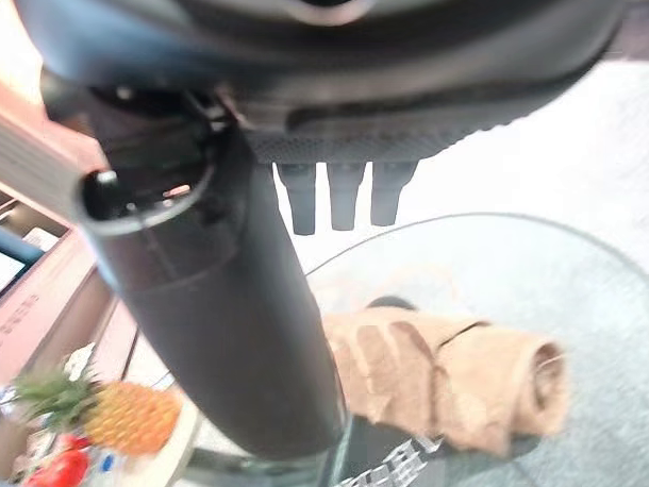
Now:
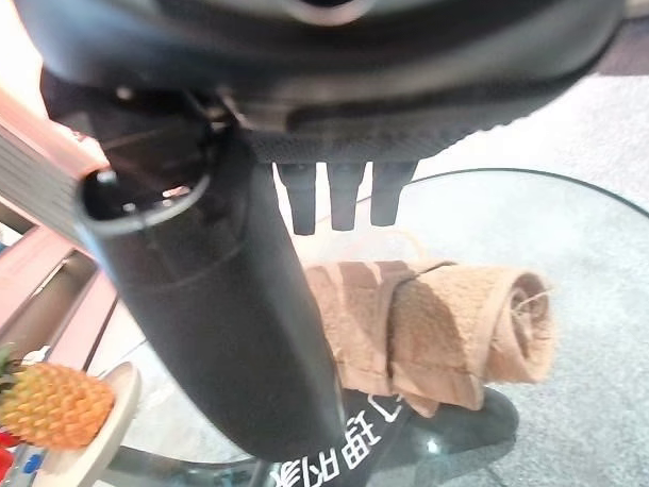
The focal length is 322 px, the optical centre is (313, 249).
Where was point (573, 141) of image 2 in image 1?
[598, 136]
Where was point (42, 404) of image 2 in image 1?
[121, 419]
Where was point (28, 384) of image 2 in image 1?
[108, 402]
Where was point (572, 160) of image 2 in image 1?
[597, 156]
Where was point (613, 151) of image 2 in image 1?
[638, 148]
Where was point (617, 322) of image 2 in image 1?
[639, 326]
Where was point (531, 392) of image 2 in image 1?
hidden
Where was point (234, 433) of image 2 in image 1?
on the gripper
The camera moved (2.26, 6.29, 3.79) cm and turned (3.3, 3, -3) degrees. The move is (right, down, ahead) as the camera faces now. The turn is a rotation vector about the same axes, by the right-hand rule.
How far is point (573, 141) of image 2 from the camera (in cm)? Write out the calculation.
Match in image 1: (598, 136)
Lens distortion: small
Without the rotation = (598, 136) rotated by (-3.3, -3, 3) degrees = (570, 174)
Shift in y = 174 - 141 = 33 px
Pixels from centre = 174 - 249 = -75 px
Depth = (focal length * move down - pixels from centre * move ahead) / shift = (322 * 6.29 - (-75) * 3.79) / 33 = (2025.38 - (-284.25)) / 33 = 2309.63 / 33 = 70.0 cm
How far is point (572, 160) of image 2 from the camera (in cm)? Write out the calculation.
Match in image 1: (597, 156)
Lens distortion: small
Without the rotation = (597, 156) rotated by (-3.3, -3, 3) degrees = (569, 193)
Shift in y = 193 - 160 = 33 px
Pixels from centre = 193 - 249 = -56 px
Depth = (focal length * move down - pixels from centre * move ahead) / shift = (322 * 6.29 - (-56) * 3.79) / 33 = (2025.38 - (-212.24)) / 33 = 2237.62 / 33 = 67.8 cm
